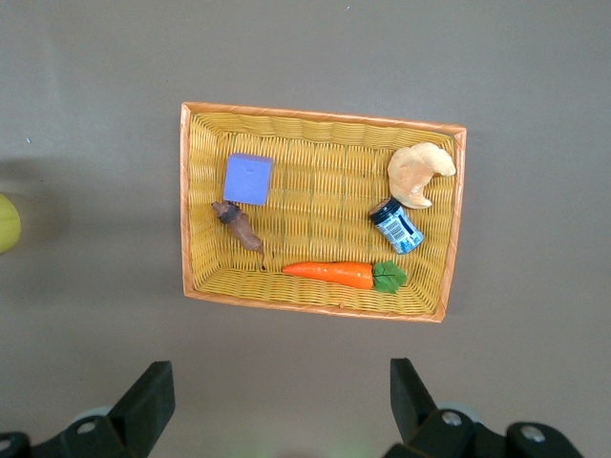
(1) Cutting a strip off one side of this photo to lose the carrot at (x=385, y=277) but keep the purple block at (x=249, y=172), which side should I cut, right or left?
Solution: right
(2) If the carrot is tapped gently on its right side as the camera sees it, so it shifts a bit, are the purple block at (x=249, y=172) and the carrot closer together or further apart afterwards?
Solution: closer together
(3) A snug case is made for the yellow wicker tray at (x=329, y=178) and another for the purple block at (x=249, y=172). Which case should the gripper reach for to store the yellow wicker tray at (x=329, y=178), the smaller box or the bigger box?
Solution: the bigger box
